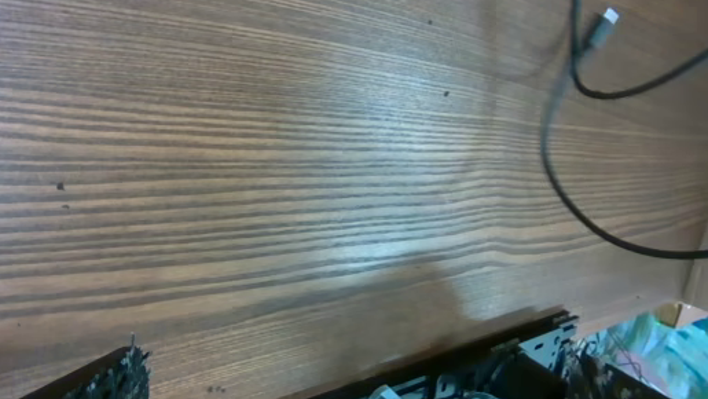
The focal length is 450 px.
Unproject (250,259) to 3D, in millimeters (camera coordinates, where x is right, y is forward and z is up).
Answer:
(-69, 298, -40)

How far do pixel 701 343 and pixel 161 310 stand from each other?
2.470m

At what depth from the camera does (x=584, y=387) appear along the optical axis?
88 mm

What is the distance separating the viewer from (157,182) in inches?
10.01

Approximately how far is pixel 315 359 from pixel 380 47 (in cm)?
24.0

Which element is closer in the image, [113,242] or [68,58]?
[68,58]

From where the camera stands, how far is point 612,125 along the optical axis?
49.2 cm

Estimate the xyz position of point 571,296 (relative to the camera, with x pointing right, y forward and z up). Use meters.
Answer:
(0.273, 0.546, -0.122)

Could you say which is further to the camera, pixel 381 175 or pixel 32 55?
pixel 381 175

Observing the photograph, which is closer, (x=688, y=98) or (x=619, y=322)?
(x=688, y=98)

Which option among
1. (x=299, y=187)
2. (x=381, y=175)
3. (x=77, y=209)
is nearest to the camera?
(x=77, y=209)

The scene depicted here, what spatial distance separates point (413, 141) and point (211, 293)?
183mm

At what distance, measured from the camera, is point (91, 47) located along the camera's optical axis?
22.2 centimetres

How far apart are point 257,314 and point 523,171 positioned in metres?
0.280

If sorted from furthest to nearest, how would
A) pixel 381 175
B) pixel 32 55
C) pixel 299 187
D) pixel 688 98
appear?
pixel 688 98 → pixel 381 175 → pixel 299 187 → pixel 32 55

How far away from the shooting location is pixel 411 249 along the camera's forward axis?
0.376 metres

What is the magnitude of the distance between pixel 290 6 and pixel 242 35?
35 mm

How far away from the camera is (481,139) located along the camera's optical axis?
0.386m

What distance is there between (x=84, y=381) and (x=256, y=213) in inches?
8.60

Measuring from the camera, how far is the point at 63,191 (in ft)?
0.758

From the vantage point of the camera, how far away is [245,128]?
273 millimetres

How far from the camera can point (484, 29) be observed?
0.355m

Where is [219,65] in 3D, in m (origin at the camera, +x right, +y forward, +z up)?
(-0.076, 0.256, 0.075)
